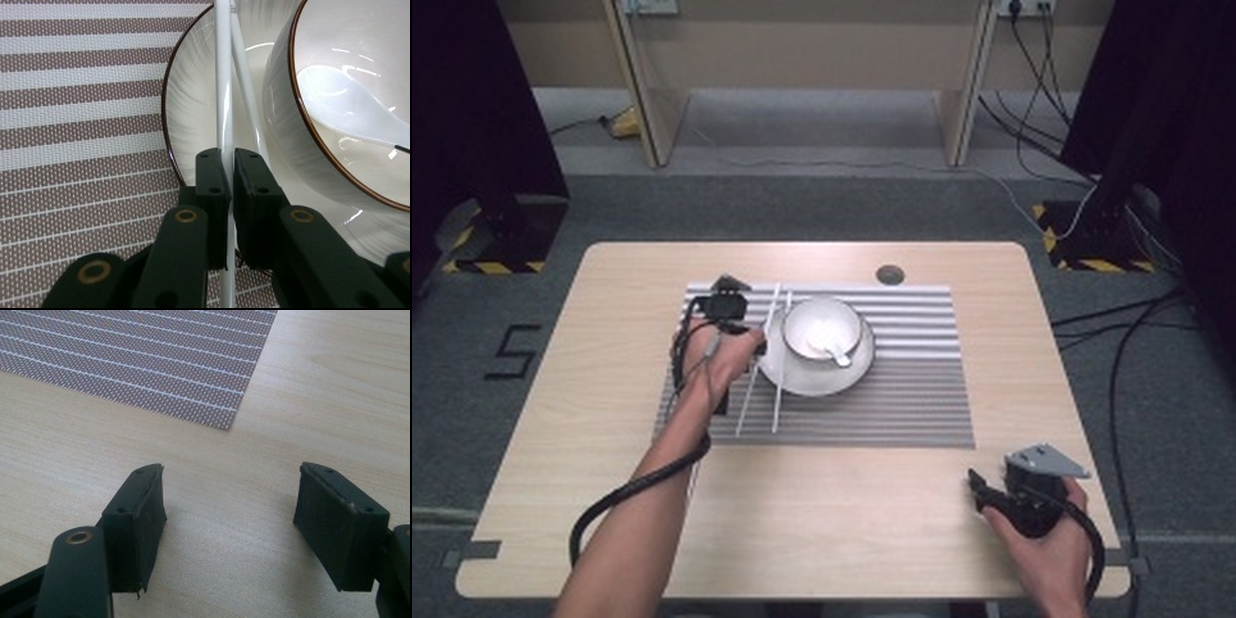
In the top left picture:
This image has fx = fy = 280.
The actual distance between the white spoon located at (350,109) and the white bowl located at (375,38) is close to 41 millimetres.
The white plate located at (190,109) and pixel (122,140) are 44 millimetres apart.
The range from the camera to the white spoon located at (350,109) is 158 millimetres.
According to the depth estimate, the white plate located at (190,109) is 162 millimetres from the camera.
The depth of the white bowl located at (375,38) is 154 millimetres.
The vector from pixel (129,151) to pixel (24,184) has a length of 56 millimetres.
